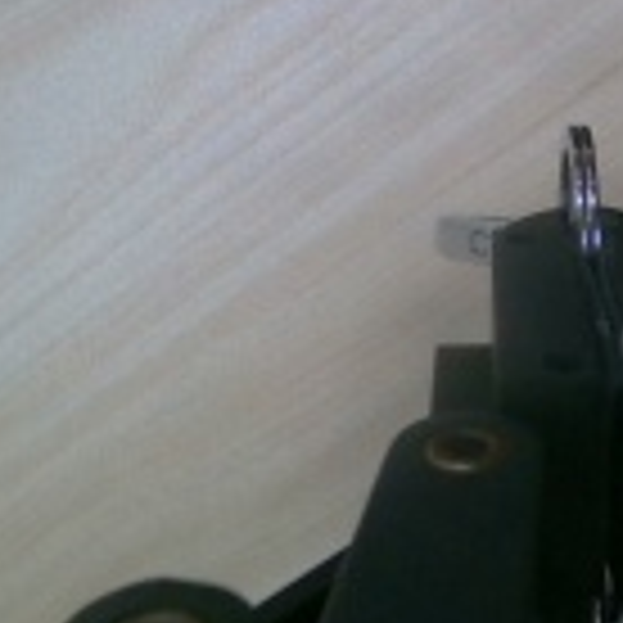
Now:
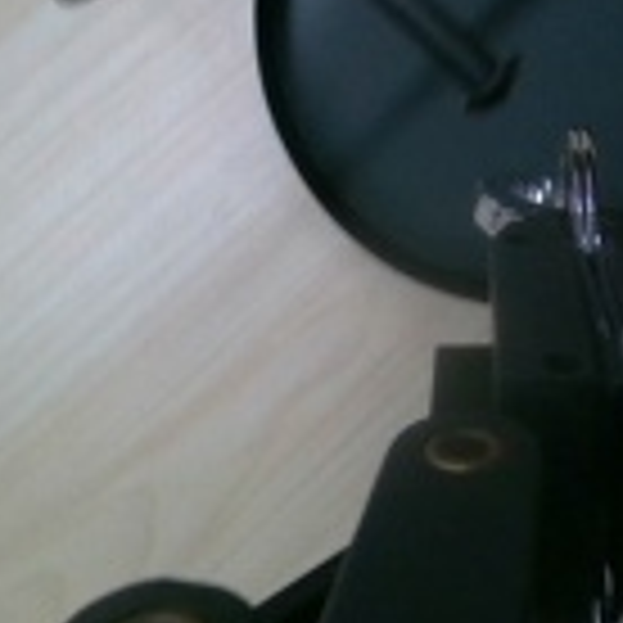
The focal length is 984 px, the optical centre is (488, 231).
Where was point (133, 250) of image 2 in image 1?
out of view
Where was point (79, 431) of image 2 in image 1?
out of view
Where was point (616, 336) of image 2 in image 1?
on the gripper
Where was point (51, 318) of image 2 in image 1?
out of view
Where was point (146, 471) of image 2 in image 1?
out of view
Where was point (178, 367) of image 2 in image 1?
out of view
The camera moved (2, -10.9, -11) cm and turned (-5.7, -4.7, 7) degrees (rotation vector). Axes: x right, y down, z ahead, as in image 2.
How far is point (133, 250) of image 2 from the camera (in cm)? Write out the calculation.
In image 1: out of view, so can't triangulate
Depth by eye: about 29.2 cm
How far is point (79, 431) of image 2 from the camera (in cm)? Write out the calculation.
In image 1: out of view, so can't triangulate
Depth by eye: about 30.1 cm
